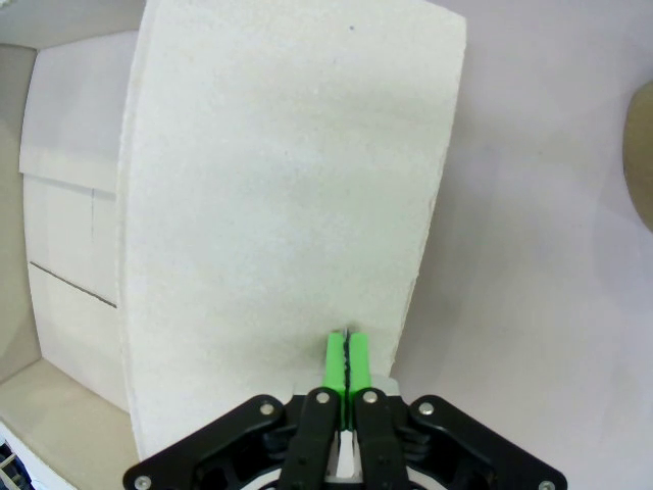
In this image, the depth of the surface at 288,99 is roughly 11.4 cm.
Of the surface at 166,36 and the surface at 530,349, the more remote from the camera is the surface at 530,349.
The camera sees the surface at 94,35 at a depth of 20.5 cm.
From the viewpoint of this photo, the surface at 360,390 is 10.3 cm away.
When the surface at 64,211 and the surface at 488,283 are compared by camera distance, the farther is the surface at 64,211.
